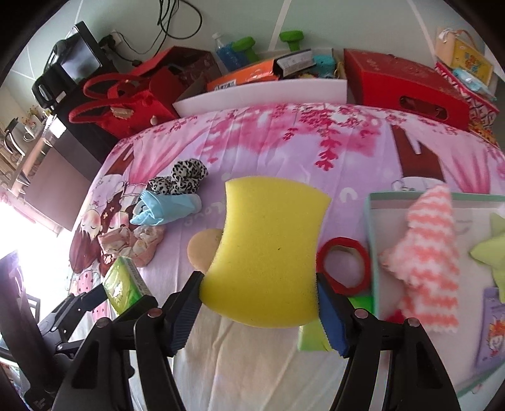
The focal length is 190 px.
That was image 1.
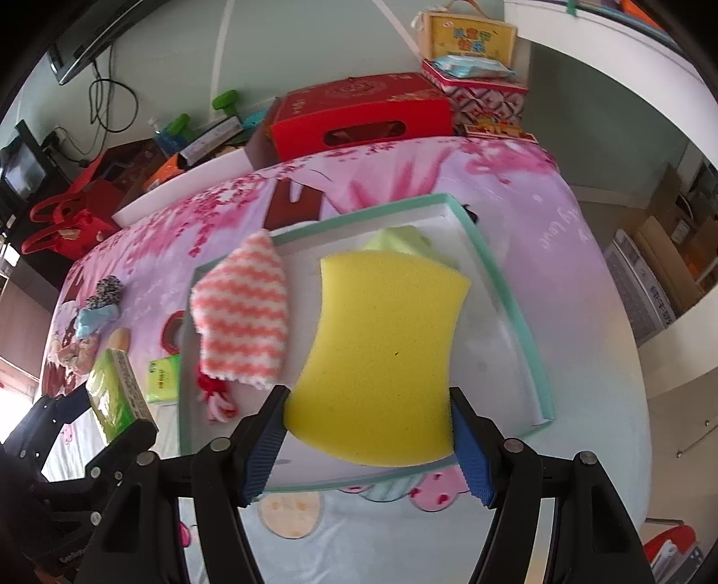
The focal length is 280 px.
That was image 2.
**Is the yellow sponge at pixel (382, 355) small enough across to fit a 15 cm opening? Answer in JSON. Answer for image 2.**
{"answer": true}

